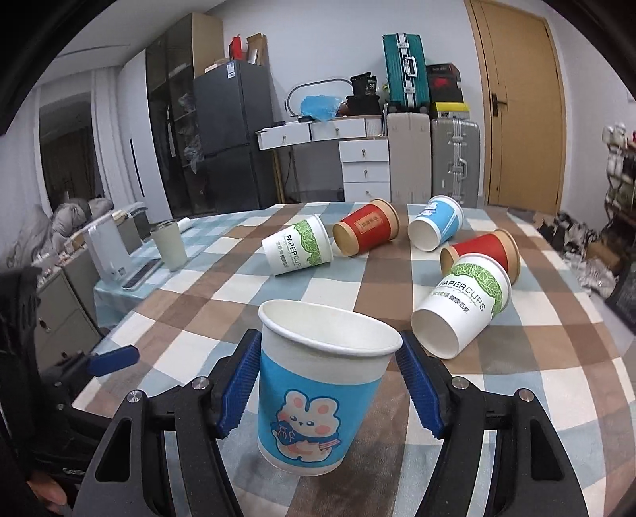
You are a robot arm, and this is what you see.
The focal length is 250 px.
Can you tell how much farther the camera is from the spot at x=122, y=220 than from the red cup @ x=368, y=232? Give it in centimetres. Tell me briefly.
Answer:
By about 56.6 centimeters.
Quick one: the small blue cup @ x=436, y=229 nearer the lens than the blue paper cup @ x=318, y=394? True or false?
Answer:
False.
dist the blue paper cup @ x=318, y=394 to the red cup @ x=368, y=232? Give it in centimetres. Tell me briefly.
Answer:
Close to 32.5 centimeters.
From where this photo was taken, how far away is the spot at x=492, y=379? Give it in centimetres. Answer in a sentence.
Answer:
I'd estimate 17.8 centimeters.
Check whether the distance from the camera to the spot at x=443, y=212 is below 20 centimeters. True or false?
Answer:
False.
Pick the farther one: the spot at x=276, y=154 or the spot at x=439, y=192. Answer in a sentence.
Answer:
The spot at x=276, y=154, it's more distant.
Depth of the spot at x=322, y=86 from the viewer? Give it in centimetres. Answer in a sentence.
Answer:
I'd estimate 201.7 centimeters.
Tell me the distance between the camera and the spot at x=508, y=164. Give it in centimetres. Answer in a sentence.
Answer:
It's roughly 215.5 centimeters from the lens.
